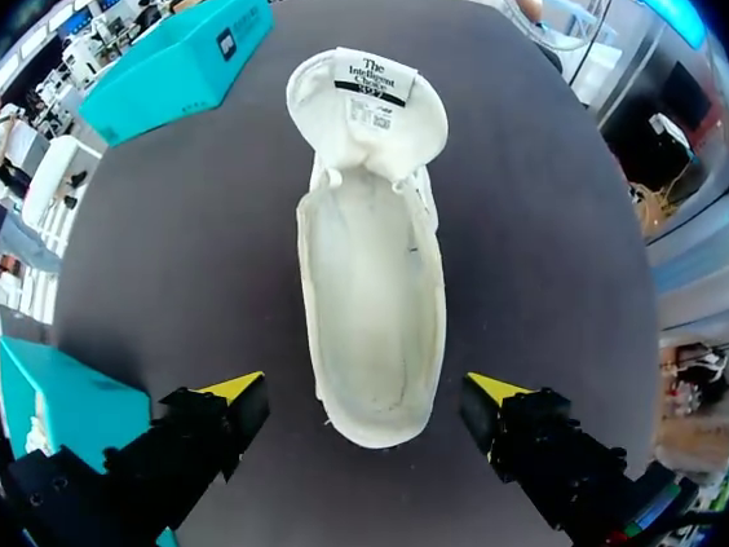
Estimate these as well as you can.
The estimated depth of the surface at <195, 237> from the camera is twenty-six centimetres.
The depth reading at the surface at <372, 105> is eleven centimetres.
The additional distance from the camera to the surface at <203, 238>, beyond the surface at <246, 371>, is four centimetres.
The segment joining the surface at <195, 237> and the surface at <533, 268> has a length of thirty-five centimetres.
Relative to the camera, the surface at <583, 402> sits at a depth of nineteen centimetres.
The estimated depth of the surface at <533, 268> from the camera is twenty-four centimetres.
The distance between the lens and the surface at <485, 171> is twenty-seven centimetres.
